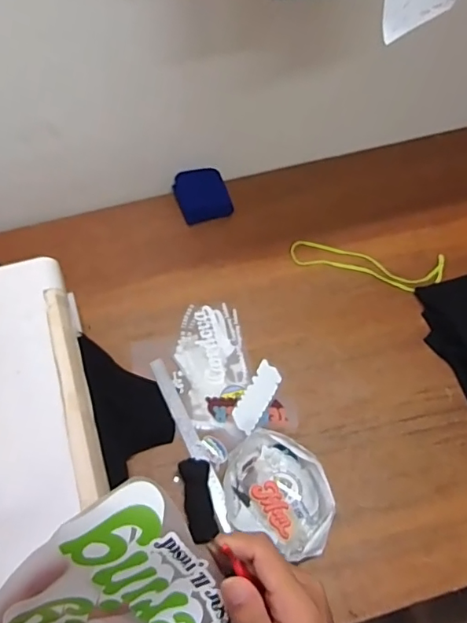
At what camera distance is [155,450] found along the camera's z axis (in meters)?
0.839

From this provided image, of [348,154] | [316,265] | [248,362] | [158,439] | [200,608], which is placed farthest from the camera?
[348,154]

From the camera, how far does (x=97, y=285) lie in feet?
3.365

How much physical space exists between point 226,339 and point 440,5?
0.582 meters

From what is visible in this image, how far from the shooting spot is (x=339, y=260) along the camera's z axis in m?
1.085

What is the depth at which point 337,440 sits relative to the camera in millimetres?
874

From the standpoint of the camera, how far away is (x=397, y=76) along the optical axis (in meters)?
1.108

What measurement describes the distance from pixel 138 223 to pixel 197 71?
321 mm

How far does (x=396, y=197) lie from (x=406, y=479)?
628 millimetres

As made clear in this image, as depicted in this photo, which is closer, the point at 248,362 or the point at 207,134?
the point at 248,362

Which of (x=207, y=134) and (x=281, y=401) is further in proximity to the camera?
(x=207, y=134)

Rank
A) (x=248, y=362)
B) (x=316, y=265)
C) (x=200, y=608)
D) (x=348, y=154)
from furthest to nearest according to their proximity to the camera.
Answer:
(x=348, y=154), (x=316, y=265), (x=248, y=362), (x=200, y=608)

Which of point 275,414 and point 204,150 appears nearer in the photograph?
point 275,414

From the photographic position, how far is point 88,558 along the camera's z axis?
0.247 metres

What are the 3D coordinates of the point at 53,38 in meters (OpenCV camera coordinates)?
(-0.301, -0.451, 0.856)

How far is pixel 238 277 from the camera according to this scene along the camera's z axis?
3.459 feet

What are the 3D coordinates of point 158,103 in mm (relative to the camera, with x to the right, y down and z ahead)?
(-150, -406, 1021)

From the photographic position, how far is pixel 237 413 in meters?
0.884

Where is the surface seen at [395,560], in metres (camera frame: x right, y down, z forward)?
(0.256, 0.395, 0.788)

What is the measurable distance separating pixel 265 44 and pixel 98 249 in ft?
1.685

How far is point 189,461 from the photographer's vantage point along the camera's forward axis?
805 millimetres

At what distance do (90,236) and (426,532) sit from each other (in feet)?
2.815

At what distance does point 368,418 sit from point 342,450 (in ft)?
0.251
